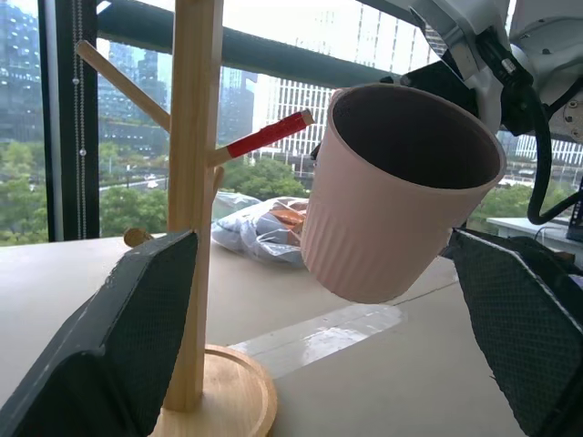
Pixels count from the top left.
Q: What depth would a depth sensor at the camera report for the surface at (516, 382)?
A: about 0.070 metres
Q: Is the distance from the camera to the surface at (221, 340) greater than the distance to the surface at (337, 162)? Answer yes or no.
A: yes
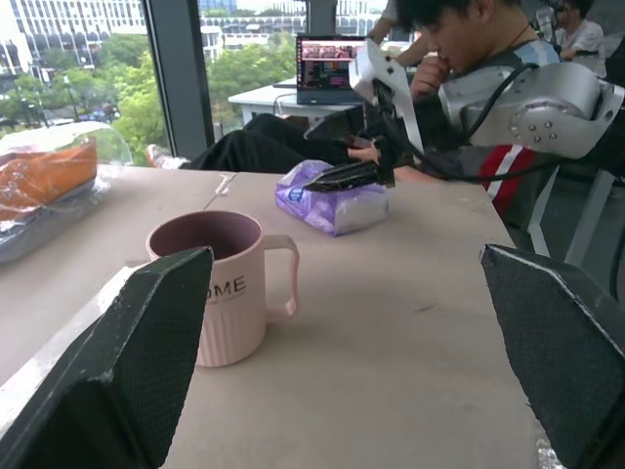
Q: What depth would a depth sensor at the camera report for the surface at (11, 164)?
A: about 0.445 metres
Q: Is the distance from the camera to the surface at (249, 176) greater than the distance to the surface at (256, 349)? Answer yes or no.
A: yes
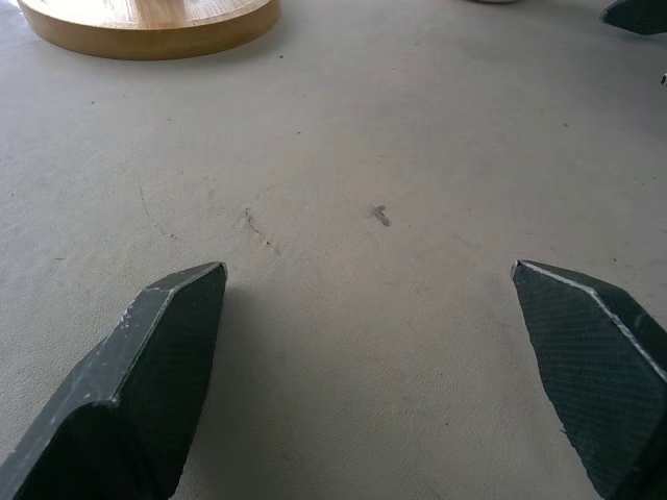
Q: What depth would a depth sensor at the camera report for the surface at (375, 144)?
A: about 0.151 metres
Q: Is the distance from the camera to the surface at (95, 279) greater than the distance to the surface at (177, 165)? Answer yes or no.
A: no
